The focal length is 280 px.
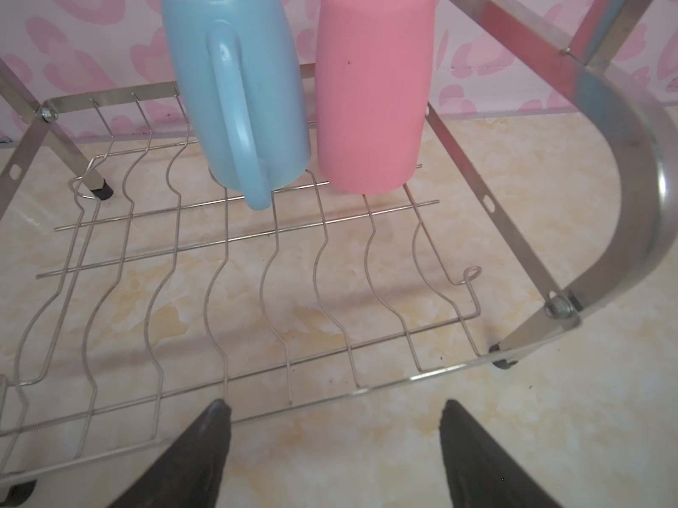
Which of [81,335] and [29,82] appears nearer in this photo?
[81,335]

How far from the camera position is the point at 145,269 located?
9.37 inches

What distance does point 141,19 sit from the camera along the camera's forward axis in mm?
277

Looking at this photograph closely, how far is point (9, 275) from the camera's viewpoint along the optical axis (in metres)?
0.23

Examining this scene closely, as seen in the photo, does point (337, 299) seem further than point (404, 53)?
Yes

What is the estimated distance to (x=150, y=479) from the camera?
0.203ft

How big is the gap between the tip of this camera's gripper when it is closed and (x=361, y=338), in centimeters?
11.8

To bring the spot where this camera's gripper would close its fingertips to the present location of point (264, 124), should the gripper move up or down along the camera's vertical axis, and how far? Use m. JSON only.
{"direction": "up", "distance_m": 0.124}

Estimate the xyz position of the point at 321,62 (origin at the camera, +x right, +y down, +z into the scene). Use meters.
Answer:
(-0.010, -0.101, 0.159)

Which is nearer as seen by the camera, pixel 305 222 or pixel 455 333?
pixel 455 333

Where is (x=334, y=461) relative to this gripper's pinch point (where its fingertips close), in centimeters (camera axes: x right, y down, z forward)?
(0.0, 6.6, 7.7)

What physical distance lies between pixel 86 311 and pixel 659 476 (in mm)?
396

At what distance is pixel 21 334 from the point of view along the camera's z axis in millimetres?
208

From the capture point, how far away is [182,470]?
0.217ft

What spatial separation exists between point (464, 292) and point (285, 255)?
0.493 ft

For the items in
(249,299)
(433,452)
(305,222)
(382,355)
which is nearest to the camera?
(433,452)

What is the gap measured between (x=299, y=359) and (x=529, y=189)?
0.889 ft

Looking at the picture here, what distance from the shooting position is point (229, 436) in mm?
94

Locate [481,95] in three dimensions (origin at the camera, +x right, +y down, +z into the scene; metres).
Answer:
(0.183, -0.192, 0.371)

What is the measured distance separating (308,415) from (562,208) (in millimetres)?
287

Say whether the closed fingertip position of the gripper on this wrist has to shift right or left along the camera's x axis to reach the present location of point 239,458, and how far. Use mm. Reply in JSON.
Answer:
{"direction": "left", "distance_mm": 57}

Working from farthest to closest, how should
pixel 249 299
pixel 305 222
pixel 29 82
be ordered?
pixel 29 82, pixel 305 222, pixel 249 299

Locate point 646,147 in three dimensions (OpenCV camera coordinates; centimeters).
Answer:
(9.8, -3.2, 9.3)

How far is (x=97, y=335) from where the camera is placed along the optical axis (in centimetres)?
20.8

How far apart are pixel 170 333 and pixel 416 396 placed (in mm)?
182

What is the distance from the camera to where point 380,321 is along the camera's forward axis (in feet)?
0.71

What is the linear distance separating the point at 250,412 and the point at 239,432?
0.037 feet
